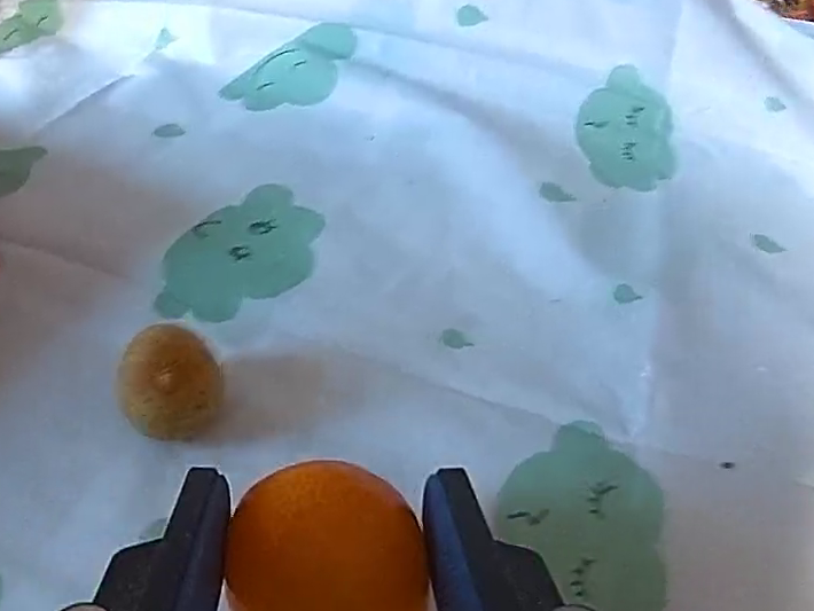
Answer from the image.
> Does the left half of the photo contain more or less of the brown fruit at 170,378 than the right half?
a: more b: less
a
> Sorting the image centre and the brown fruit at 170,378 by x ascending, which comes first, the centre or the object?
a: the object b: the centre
a
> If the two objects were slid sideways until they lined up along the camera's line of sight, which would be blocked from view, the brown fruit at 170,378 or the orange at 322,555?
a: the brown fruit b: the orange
a
